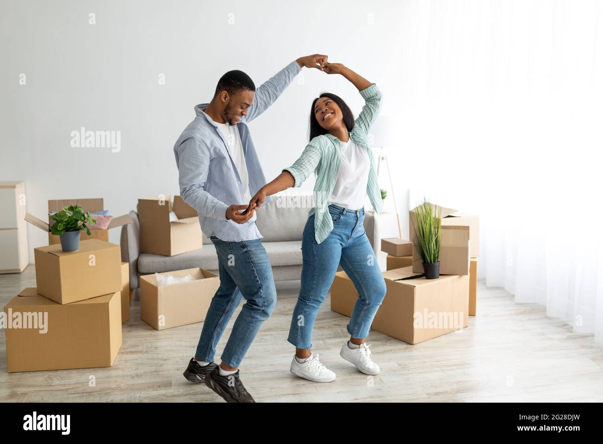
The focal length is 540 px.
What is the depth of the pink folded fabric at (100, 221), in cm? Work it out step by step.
Endpoints: (90, 216), (112, 217)
Real span ≈ 15.0 cm
Span in pixels = √((112 - 90)² + (217 - 216)²) = 22 px
Distance = focal length × real span / span in pixels = 540 × 15.0 / 22 = 368.2 cm
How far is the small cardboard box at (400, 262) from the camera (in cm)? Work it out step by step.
Endpoints: (386, 262), (412, 263)
Real span ≈ 16.9 cm
Span in pixels = √((412 - 386)² + (263 - 262)²) = 26 px
Distance = focal length × real span / span in pixels = 540 × 16.9 / 26 = 351.0 cm
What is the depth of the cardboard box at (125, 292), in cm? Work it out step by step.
Endpoints: (126, 262), (126, 321)
Real span ≈ 37.0 cm
Span in pixels = 321 - 262 = 59 px
Distance = focal length × real span / span in pixels = 540 × 37.0 / 59 = 338.6 cm
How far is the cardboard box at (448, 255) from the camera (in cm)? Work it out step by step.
Endpoints: (413, 250), (470, 250)
Real span ≈ 33.9 cm
Span in pixels = 470 - 413 = 57 px
Distance = focal length × real span / span in pixels = 540 × 33.9 / 57 = 321.2 cm
